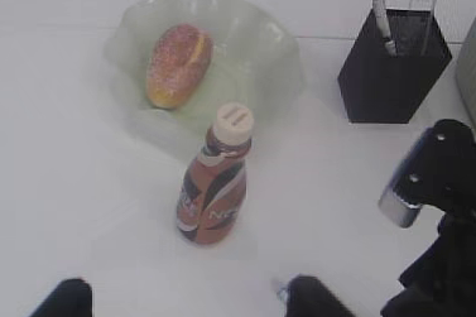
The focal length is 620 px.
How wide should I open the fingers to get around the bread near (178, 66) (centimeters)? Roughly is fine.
6 centimeters

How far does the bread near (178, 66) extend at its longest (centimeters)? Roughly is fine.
10 centimeters

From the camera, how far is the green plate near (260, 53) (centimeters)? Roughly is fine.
73 centimeters

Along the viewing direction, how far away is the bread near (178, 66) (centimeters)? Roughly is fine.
66 centimeters

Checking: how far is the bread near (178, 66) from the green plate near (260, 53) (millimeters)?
122 millimeters

